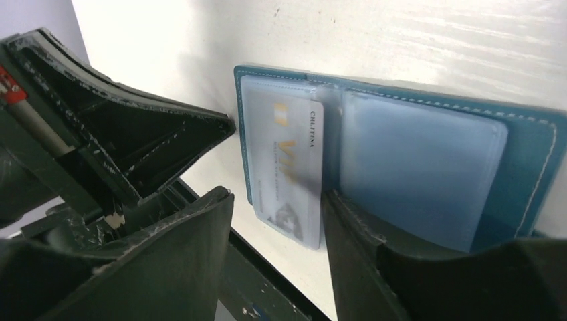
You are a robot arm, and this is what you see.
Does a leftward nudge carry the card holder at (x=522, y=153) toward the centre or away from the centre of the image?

toward the centre

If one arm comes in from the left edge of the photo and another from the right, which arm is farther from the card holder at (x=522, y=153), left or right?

left

